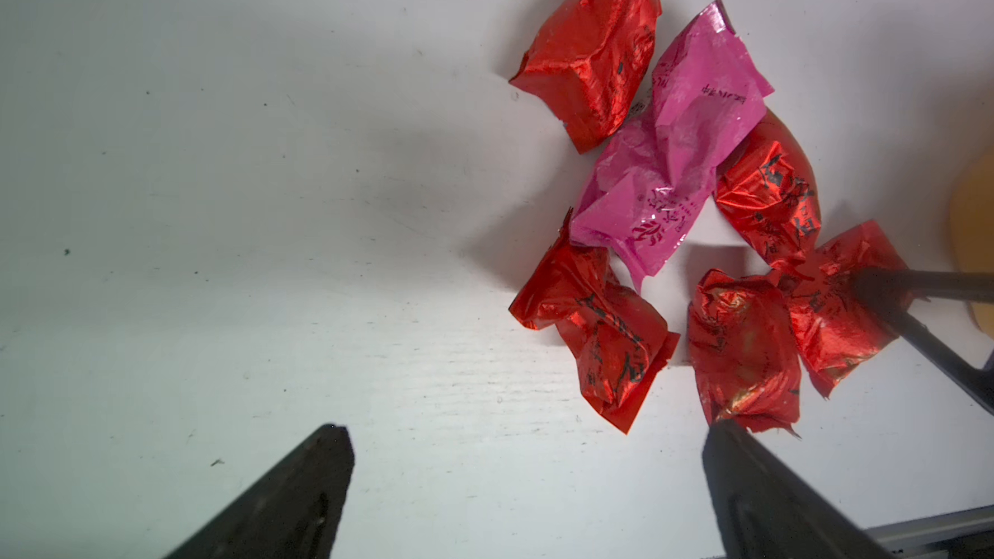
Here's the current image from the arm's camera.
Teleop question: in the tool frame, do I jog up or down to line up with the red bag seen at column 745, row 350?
Down.
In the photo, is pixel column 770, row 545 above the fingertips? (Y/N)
N.
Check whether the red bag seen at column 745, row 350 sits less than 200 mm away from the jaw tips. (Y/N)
Y.
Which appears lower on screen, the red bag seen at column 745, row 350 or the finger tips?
The finger tips.
